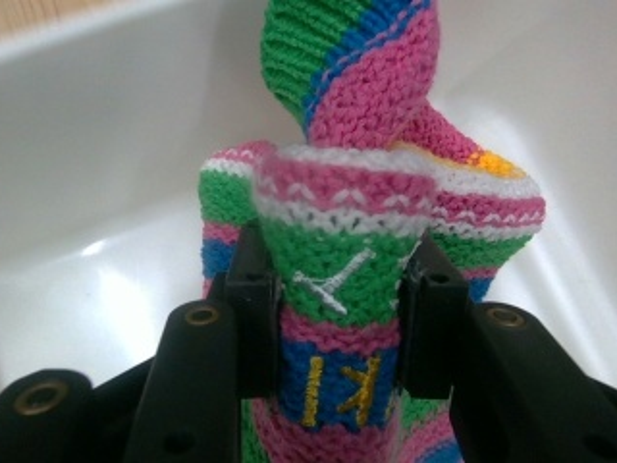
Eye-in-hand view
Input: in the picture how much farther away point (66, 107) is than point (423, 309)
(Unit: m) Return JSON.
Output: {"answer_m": 0.042}
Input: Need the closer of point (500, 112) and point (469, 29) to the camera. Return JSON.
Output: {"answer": "point (469, 29)"}
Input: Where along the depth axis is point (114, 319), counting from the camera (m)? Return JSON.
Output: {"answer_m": 0.174}
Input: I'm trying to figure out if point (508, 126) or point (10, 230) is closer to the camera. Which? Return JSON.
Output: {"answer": "point (10, 230)"}
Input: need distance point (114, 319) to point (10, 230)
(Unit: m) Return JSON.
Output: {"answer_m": 0.053}
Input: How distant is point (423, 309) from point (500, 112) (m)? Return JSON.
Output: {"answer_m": 0.150}
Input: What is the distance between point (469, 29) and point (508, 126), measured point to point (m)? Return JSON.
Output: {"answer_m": 0.050}
